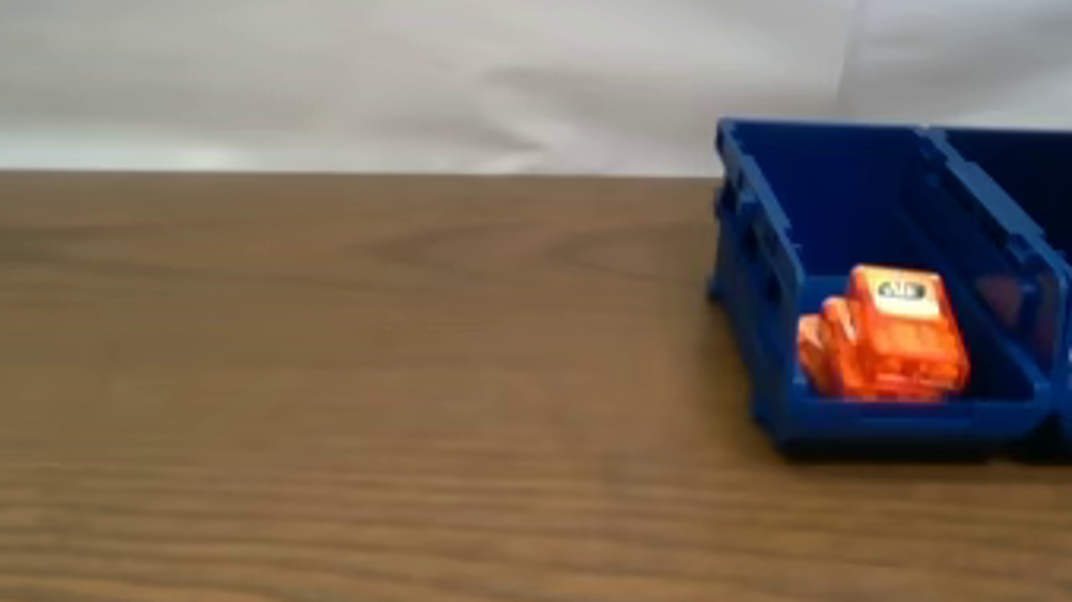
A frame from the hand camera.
How wide is the orange box @ column 892, row 340 where the fingers would close on it? Answer: Close to 3.8 centimetres.
Quick one: depth of the tray @ column 918, row 403? Answer: 37.1 centimetres.
